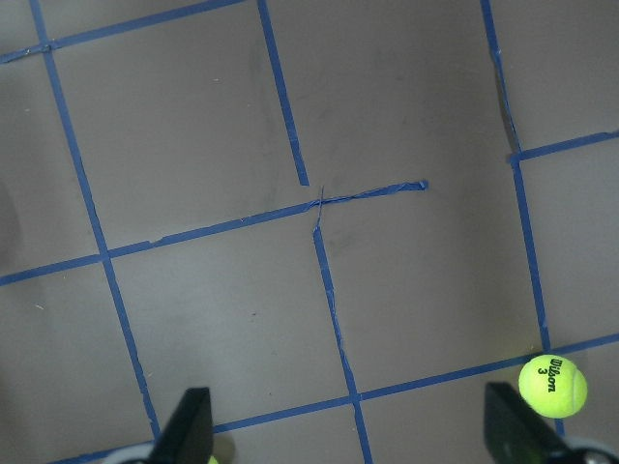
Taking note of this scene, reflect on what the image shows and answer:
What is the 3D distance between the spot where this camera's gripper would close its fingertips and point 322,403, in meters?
0.414

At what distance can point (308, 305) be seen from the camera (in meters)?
0.530

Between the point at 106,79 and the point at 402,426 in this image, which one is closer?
the point at 106,79

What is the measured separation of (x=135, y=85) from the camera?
19.50 inches

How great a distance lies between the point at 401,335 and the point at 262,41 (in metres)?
0.373

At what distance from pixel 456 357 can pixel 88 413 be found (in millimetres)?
452

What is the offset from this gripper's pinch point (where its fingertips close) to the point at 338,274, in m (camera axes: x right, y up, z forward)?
(0.020, 0.010, 0.365)

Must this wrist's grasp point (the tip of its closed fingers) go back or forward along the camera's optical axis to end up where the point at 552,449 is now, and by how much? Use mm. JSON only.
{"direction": "back", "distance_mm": 51}

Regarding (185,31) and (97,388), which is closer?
(185,31)

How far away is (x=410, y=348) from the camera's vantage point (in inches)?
21.19

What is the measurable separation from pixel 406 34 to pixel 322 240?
0.245 m

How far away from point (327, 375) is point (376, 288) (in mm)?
122

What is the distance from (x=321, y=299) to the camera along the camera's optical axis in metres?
0.529

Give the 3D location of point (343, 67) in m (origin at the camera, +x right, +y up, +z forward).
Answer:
(0.036, 0.183, 0.494)

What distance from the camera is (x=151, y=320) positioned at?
531 mm

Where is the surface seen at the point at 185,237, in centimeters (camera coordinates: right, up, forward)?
(-14.5, -0.4, 51.8)

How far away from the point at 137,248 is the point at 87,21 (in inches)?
10.01

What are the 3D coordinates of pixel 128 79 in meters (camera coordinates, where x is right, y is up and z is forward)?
(-0.201, 0.170, 0.494)

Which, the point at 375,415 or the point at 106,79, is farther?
the point at 375,415

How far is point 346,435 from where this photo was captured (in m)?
0.553

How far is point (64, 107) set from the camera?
19.61 inches

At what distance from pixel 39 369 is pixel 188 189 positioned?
0.286 metres

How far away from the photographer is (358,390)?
0.545 metres

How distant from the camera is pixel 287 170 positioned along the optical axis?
509 mm

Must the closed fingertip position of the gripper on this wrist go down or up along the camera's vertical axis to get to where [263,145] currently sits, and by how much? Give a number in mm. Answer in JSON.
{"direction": "up", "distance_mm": 157}
